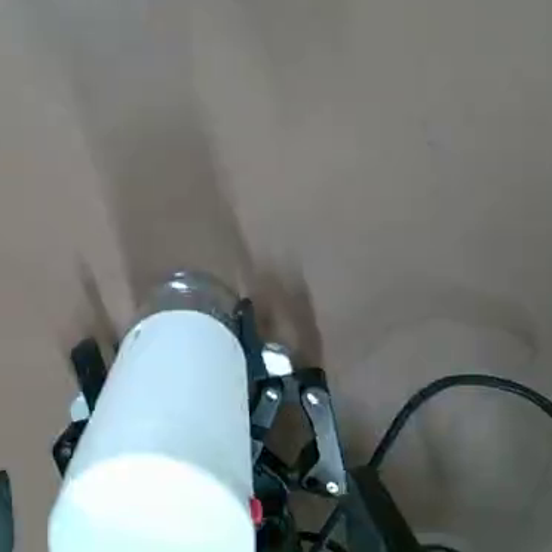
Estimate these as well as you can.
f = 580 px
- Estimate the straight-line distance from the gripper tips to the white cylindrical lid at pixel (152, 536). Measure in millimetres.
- 20 millimetres.
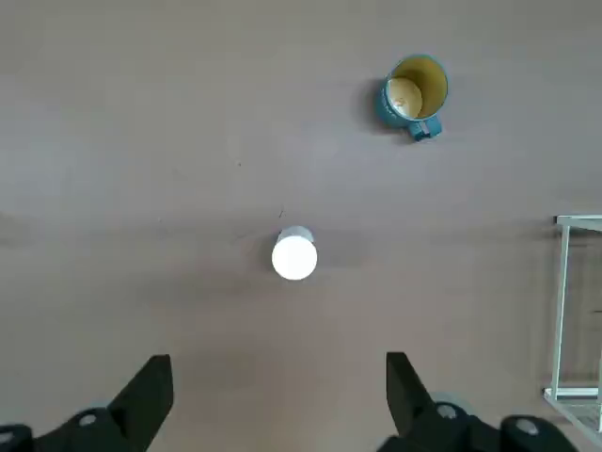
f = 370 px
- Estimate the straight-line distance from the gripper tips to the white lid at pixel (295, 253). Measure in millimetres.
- 306 millimetres.
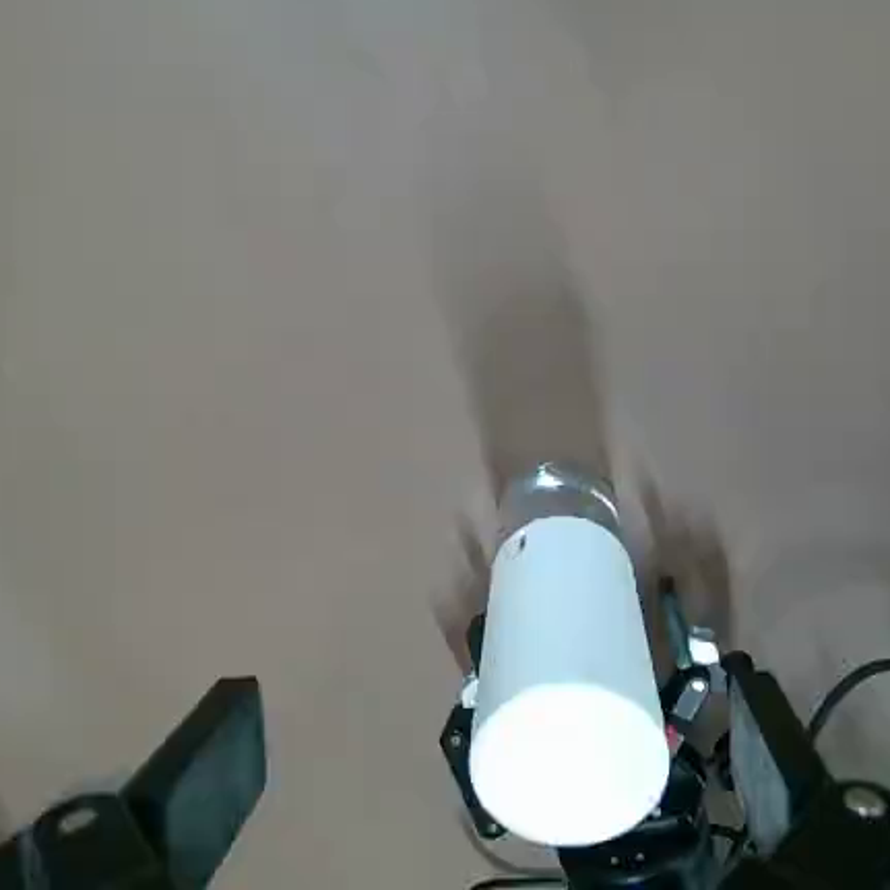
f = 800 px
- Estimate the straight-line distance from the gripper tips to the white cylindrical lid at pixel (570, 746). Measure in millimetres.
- 84 millimetres.
